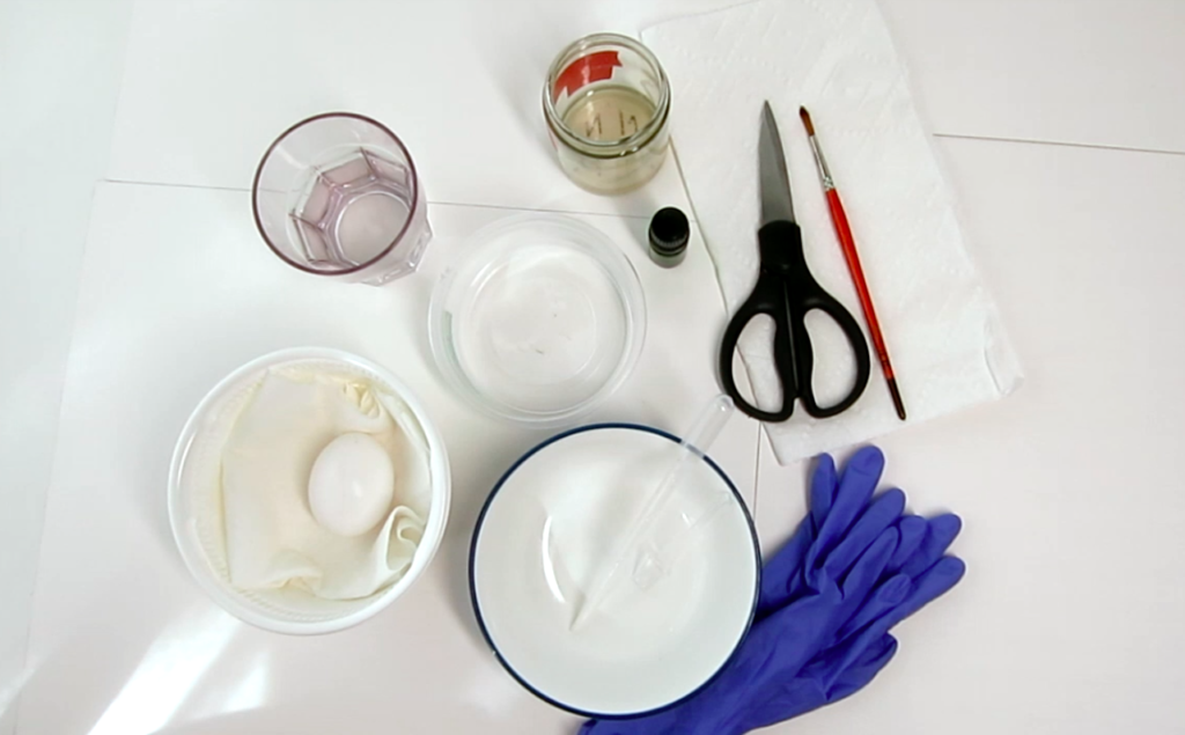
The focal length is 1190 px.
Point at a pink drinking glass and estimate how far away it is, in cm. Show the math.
Pixel: (341, 200)
Edges: (270, 146), (420, 259)
Size in the image = √((420 - 270)² + (259 - 146)²) = 188 px
True size ≈ 11.1 cm
Distance from the camera = focal length · true size / size in the image = 1190 · 11.1 / 188 = 70.3 cm
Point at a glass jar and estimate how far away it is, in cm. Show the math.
Pixel: (608, 112)
Edges: (598, 34), (616, 193)
Size in the image = √((616 - 598)² + (193 - 34)²) = 160 px
True size ≈ 9.5 cm
Distance from the camera = focal length · true size / size in the image = 1190 · 9.5 / 160 = 70.7 cm
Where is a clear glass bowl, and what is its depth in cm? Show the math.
Pixel: (537, 321)
Edges: (442, 370), (634, 271)
Size in the image = √((634 - 442)² + (370 - 271)²) = 216 px
True size ≈ 13.3 cm
Distance from the camera = focal length · true size / size in the image = 1190 · 13.3 / 216 = 73.3 cm
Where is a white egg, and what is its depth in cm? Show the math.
Pixel: (351, 485)
Edges: (339, 535), (362, 434)
Size in the image = √((362 - 339)² + (535 - 434)²) = 104 px
True size ≈ 5.8 cm
Distance from the camera = focal length · true size / size in the image = 1190 · 5.8 / 104 = 66.4 cm
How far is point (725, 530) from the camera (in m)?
0.68
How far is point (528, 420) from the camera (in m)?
0.71
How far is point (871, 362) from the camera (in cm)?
71.8
